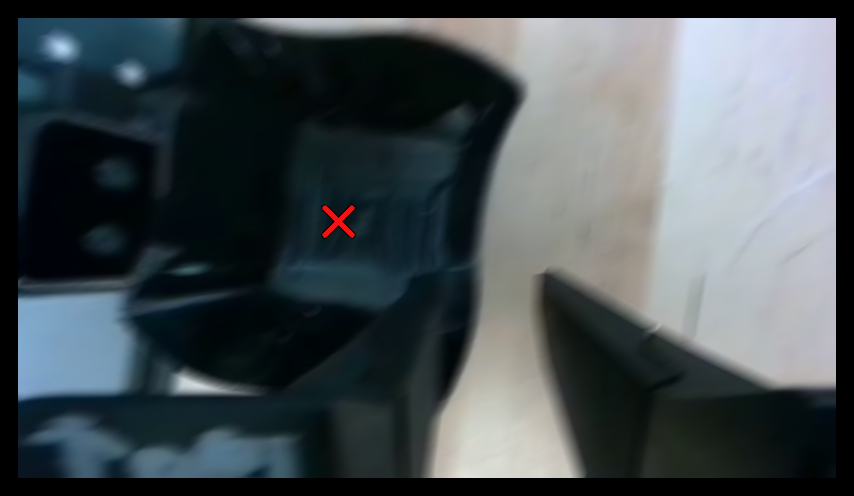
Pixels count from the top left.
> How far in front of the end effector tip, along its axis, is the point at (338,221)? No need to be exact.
approx. 0.04 m
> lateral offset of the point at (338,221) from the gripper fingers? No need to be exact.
0.05 m left
